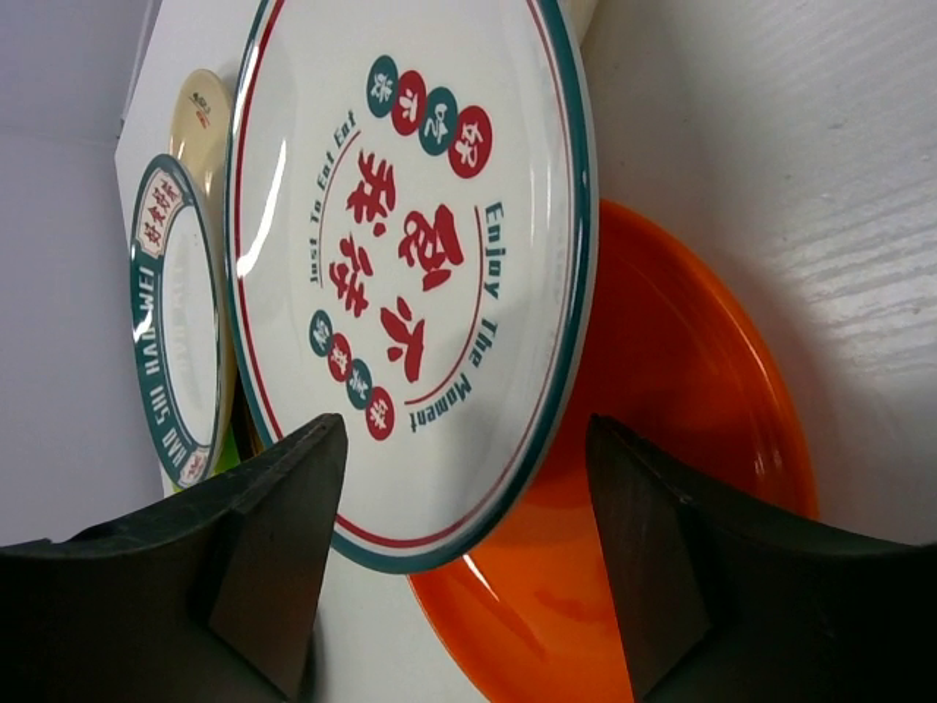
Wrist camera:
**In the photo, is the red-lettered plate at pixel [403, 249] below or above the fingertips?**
above

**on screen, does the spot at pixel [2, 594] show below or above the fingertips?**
below

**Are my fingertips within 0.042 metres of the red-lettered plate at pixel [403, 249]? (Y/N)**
N

